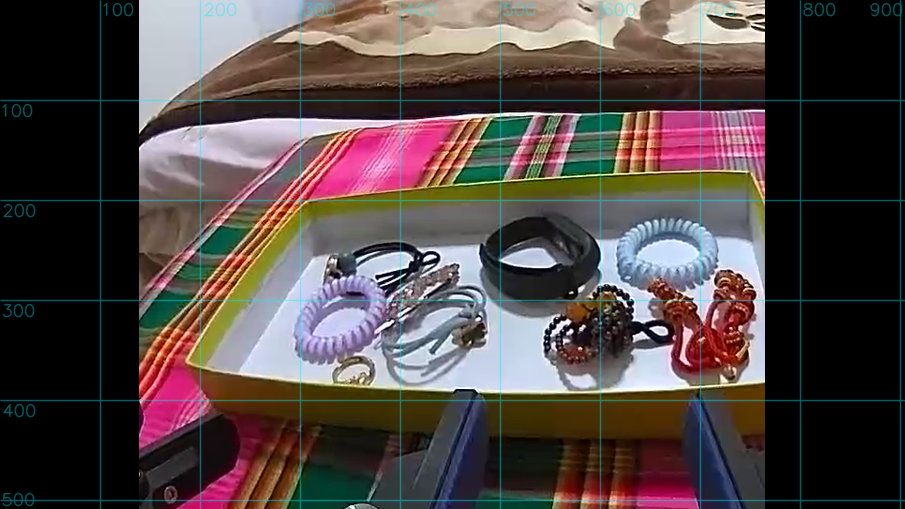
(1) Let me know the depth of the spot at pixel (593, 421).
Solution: 20.3cm
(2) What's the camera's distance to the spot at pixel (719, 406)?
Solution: 9.9cm
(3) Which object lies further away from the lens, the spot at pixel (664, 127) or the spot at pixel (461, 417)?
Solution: the spot at pixel (664, 127)
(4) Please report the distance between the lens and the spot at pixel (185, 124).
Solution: 79.0cm
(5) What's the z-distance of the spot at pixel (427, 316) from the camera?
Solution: 29.6cm
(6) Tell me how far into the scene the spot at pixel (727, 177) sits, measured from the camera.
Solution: 28.4cm
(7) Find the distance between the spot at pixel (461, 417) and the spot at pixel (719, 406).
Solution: 5.0cm
